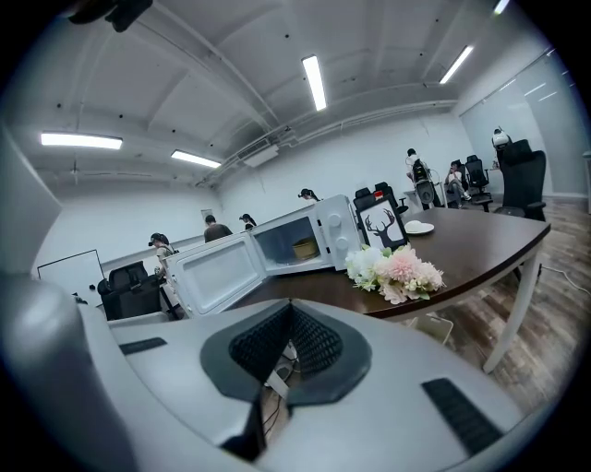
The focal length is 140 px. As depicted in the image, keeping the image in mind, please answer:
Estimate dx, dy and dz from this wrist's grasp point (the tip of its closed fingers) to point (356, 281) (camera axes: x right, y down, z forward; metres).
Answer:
(0.177, 0.083, 0.249)

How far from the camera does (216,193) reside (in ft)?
15.26

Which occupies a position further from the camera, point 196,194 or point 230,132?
point 196,194

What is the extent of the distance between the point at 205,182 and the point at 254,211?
6.374 feet

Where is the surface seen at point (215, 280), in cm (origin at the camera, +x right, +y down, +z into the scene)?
(-28.9, 17.5, 45.3)

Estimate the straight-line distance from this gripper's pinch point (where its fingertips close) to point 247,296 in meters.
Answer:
0.50

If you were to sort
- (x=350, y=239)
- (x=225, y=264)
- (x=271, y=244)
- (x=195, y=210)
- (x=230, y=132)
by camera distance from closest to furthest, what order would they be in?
(x=350, y=239), (x=225, y=264), (x=271, y=244), (x=230, y=132), (x=195, y=210)

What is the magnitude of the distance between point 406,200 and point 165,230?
6205 millimetres

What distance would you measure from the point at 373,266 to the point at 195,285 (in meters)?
0.52

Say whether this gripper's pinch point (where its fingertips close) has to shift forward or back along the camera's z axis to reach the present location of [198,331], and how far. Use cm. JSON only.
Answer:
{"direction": "back", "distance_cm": 5.1}

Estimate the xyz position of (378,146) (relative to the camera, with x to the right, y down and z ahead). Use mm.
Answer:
(2140, -2244, 2956)

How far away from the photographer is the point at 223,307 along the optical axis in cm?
43.8

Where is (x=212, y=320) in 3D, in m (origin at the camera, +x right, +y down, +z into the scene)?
(-0.051, 0.054, 0.070)

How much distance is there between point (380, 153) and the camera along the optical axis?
117.28 inches

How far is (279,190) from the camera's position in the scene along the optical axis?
4.03 metres

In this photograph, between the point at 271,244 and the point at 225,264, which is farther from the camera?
the point at 271,244

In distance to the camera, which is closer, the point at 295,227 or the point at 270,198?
the point at 295,227

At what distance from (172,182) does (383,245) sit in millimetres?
5047

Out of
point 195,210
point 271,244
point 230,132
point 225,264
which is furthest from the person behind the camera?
point 195,210

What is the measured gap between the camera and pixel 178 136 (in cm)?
217.7

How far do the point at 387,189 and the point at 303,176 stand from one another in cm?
224.5

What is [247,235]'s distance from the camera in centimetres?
60.5

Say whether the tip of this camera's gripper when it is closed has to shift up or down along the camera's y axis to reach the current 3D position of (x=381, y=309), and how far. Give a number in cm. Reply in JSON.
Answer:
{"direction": "down", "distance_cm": 10.7}

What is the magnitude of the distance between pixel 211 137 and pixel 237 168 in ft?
5.21

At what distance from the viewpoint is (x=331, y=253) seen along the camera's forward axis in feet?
1.51

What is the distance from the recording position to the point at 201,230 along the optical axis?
3826mm

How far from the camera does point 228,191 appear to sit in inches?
179.62
